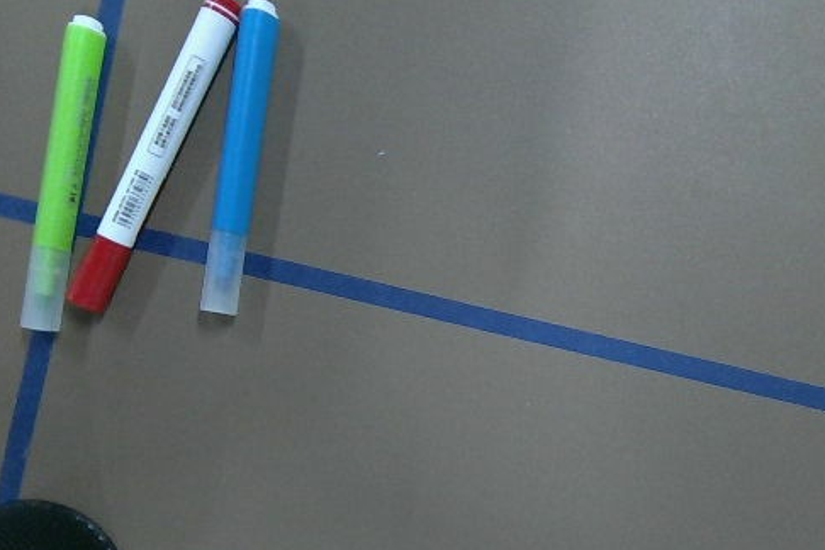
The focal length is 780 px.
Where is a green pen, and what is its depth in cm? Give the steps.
Pixel: (85, 39)
Edges: (38, 330), (88, 18)
Size in the image = √((88 − 38)² + (330 − 18)²) = 316 px
True size ≈ 13.2 cm
Distance from the camera = focal length × true size ÷ size in the image = 780 × 13.2 ÷ 316 = 32.6 cm
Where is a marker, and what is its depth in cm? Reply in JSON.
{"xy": [104, 263], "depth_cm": 32.9}
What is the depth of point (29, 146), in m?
0.338
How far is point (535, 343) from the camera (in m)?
0.346
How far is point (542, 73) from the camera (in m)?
0.342
